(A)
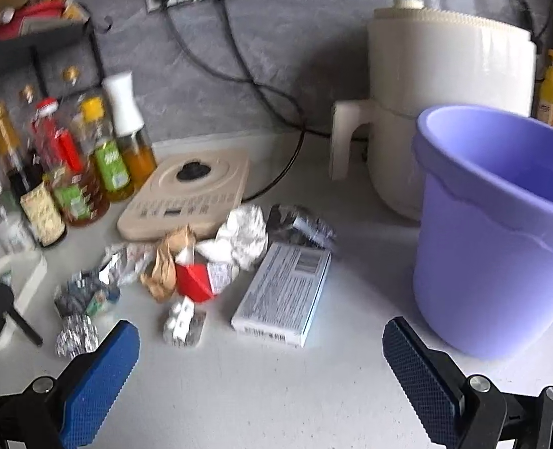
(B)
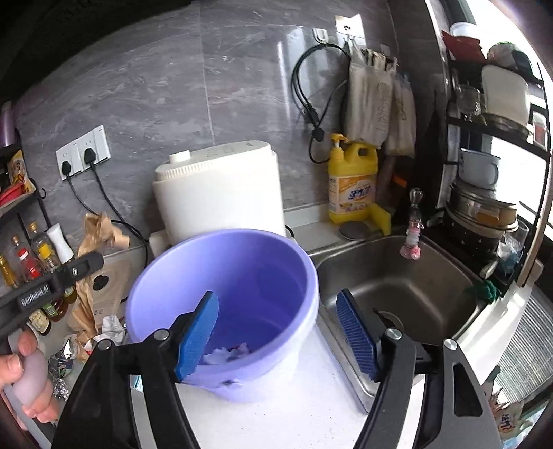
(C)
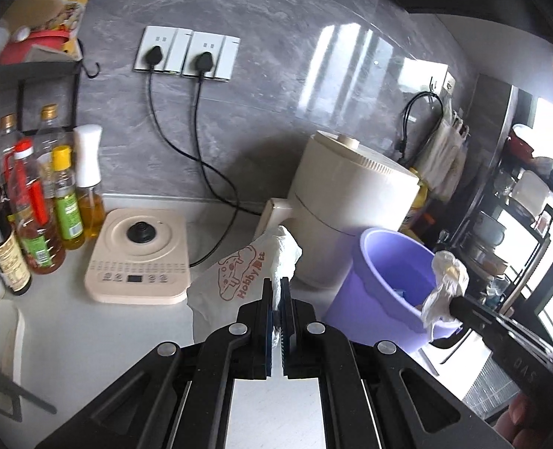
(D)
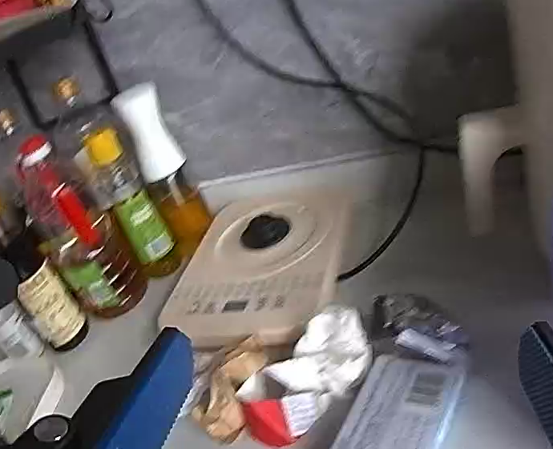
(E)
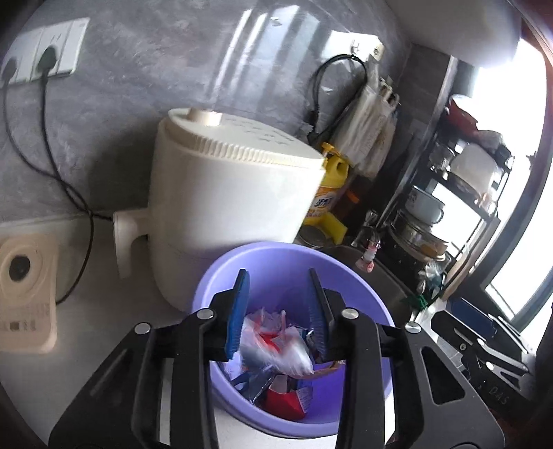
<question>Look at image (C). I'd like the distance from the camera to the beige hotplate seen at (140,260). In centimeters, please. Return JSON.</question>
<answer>{"value_cm": 31.0}</answer>
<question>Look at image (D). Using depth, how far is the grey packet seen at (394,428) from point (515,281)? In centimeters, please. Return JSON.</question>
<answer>{"value_cm": 17.3}</answer>
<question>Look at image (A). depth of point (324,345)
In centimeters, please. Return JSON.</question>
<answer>{"value_cm": 24.9}</answer>
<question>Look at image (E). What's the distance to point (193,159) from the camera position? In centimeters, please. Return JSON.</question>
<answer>{"value_cm": 15.8}</answer>
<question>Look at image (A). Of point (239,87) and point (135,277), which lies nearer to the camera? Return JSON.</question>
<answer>{"value": "point (135,277)"}</answer>
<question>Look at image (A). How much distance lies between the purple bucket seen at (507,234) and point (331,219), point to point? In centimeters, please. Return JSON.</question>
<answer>{"value_cm": 26.2}</answer>
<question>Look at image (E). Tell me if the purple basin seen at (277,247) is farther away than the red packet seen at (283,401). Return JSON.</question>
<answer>{"value": true}</answer>
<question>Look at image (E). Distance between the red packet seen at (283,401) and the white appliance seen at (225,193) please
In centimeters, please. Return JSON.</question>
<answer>{"value_cm": 19.9}</answer>
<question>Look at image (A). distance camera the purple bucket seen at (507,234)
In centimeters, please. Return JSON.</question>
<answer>{"value_cm": 13.2}</answer>
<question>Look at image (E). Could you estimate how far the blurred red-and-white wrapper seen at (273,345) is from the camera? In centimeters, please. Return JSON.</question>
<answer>{"value_cm": 17.5}</answer>
